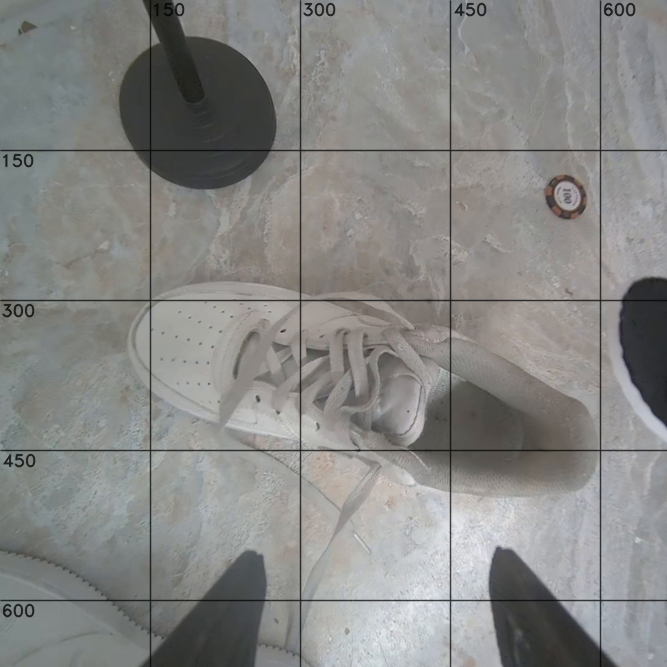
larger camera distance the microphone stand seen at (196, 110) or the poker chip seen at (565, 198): The poker chip
